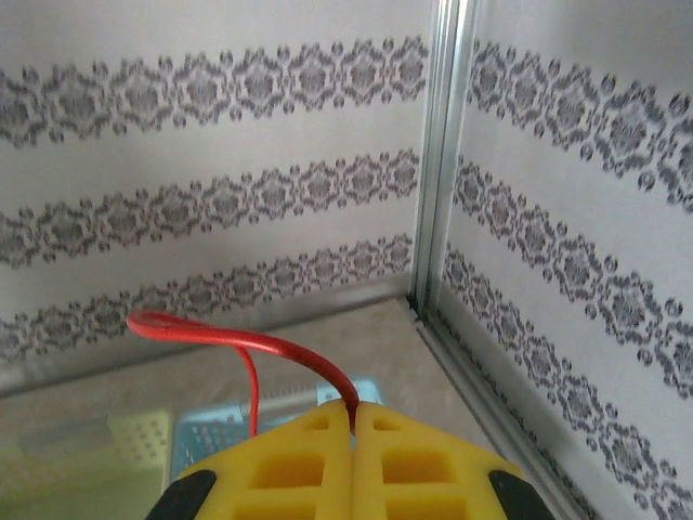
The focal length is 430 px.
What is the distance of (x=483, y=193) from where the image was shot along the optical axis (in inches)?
20.29

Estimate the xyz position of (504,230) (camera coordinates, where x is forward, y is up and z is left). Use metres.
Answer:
(0.495, 0.040, -0.183)

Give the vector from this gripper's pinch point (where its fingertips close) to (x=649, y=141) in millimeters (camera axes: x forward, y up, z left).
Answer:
(215, 125, -220)

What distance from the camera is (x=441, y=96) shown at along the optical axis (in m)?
0.51

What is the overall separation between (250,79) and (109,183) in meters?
0.19

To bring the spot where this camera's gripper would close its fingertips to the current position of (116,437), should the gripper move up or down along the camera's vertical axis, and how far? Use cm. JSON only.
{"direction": "down", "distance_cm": 13.8}

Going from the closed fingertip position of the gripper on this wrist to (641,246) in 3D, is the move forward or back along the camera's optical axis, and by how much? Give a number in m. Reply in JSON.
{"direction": "forward", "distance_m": 0.238}

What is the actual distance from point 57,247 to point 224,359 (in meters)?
0.24

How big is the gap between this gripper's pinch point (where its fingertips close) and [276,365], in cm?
50.3

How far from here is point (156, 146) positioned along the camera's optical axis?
46.0 cm

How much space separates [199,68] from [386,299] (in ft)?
1.39

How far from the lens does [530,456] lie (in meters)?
0.49

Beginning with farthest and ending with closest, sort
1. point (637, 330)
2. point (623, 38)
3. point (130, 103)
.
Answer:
point (130, 103)
point (637, 330)
point (623, 38)

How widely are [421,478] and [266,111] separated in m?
0.47

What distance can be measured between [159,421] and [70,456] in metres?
0.10

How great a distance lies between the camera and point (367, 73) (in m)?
0.49

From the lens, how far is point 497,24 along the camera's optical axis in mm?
428

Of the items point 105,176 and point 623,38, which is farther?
point 105,176

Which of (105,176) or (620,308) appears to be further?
(105,176)

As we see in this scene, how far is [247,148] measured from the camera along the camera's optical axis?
494 millimetres

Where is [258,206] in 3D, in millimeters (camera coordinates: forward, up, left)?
(540, 74, 112)

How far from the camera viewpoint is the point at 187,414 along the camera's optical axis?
0.42 metres

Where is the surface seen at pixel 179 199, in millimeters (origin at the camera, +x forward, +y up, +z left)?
(502, 76, 198)

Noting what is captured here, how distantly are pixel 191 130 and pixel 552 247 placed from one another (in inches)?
15.74

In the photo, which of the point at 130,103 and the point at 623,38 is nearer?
the point at 623,38

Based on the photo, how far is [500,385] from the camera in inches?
22.35

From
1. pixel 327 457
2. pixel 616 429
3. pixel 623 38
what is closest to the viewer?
pixel 327 457
